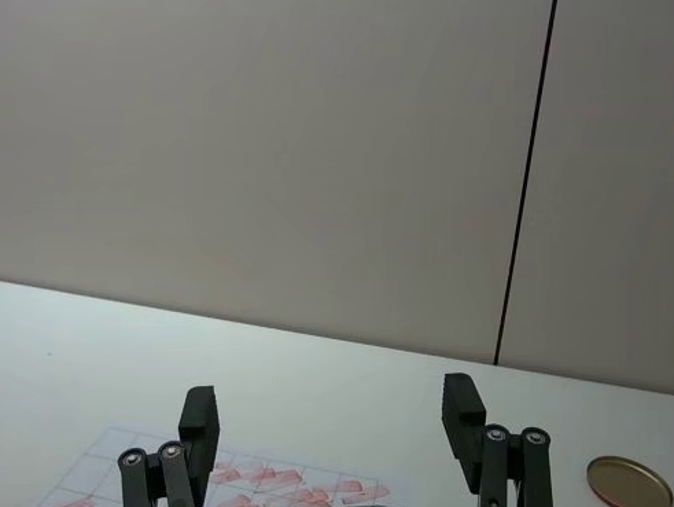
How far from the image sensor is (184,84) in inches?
23.43

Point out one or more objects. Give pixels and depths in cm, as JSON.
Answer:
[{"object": "paper", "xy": [247, 491], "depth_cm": 45.3}, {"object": "gold disc", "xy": [632, 488], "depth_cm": 47.3}]

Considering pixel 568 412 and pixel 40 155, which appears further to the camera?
pixel 40 155

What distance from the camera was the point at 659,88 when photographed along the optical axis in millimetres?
492

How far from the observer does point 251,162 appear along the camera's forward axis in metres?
0.611

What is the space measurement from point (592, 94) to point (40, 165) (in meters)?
0.644

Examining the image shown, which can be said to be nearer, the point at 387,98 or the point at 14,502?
the point at 14,502

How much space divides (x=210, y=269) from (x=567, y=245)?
1.358 ft

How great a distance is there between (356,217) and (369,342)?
6.28 inches

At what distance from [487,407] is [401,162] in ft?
0.885

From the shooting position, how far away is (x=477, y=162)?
0.553 meters

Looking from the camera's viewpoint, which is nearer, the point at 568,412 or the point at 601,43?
the point at 601,43

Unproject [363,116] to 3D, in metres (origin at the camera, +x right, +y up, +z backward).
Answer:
(0.027, 0.142, -0.563)

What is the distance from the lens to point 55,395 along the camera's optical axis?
552 millimetres

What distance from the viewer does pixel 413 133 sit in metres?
0.557

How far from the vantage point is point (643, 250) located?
0.547 m

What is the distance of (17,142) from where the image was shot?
67.6 centimetres

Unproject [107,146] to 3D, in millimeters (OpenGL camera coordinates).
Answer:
(-280, 131, -647)
